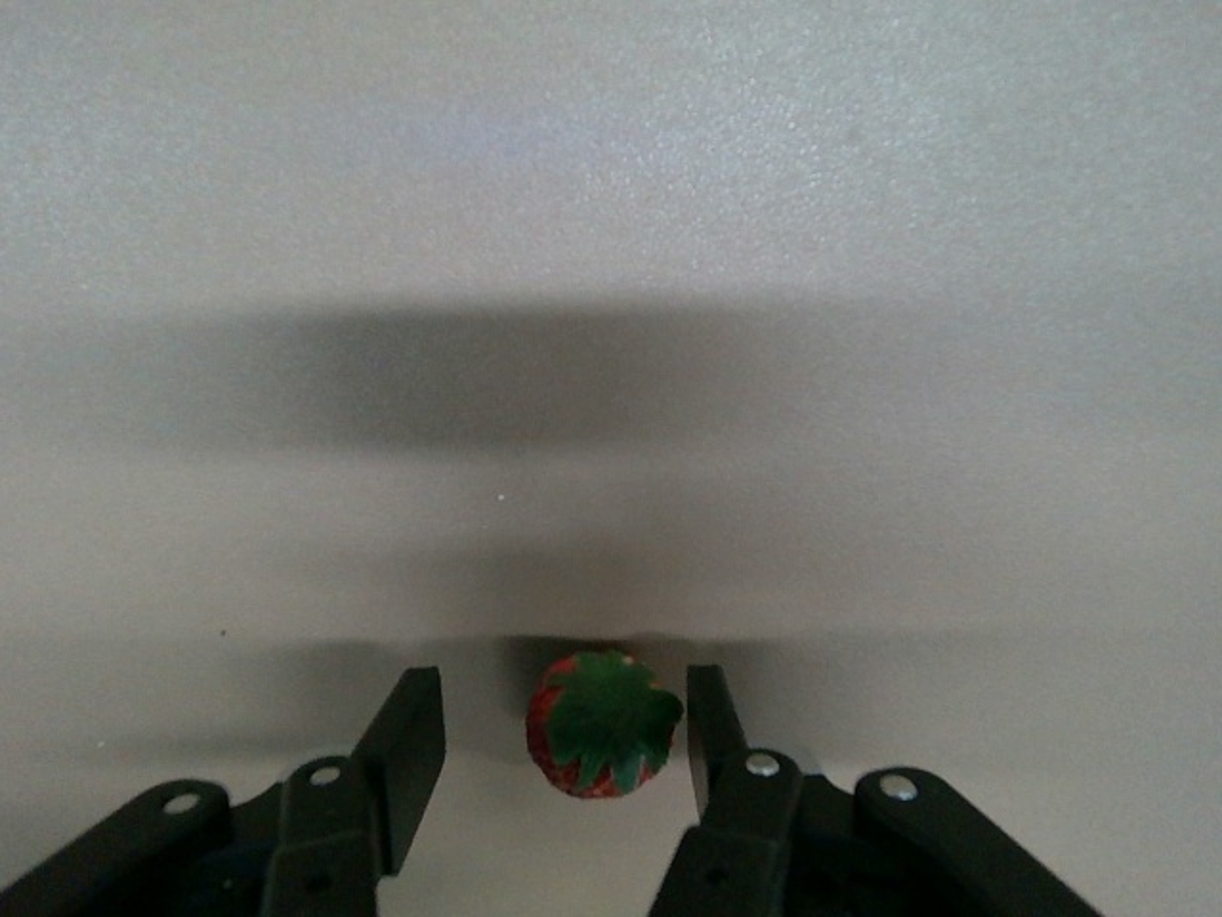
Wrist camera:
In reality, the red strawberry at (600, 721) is 2.9 centimetres wide.
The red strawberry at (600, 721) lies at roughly 14.8 centimetres from the camera.
